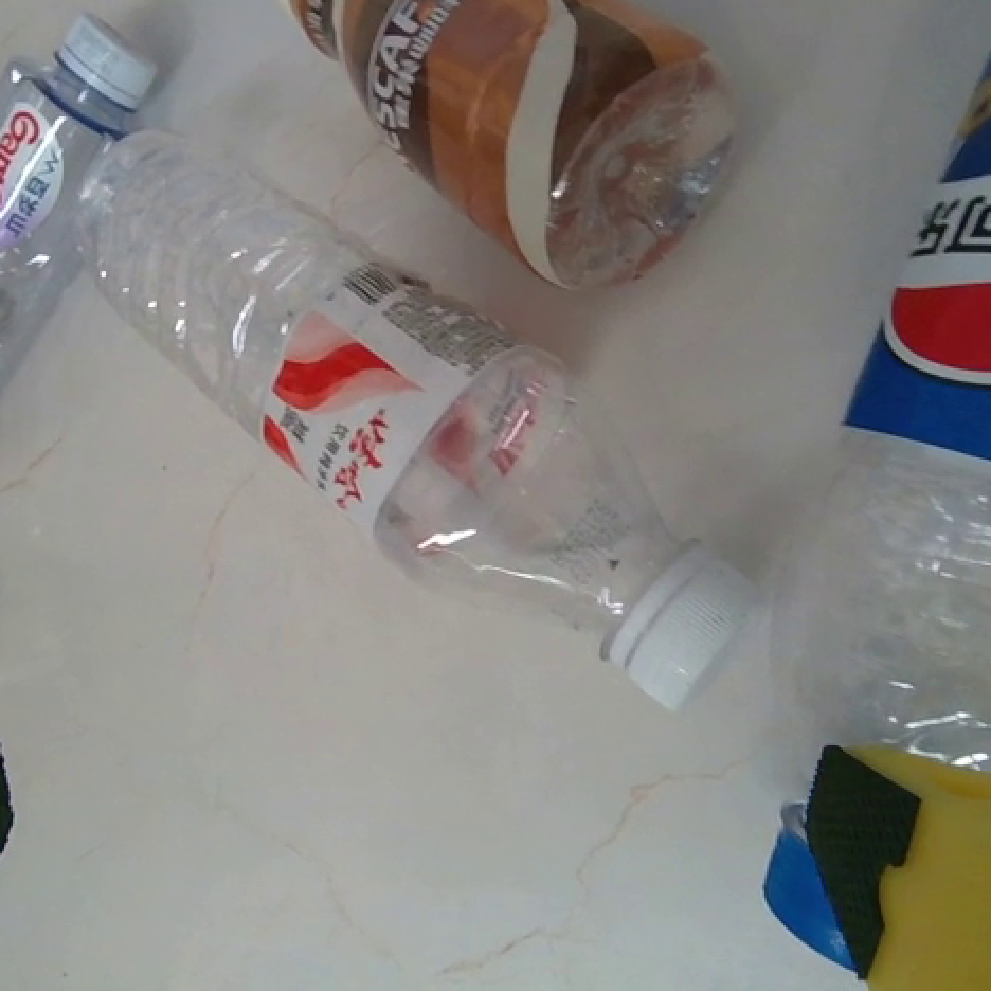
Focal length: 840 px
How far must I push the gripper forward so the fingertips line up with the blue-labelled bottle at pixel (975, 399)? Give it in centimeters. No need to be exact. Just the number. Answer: 6
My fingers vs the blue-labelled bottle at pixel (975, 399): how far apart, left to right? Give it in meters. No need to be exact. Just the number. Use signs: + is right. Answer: 0.09
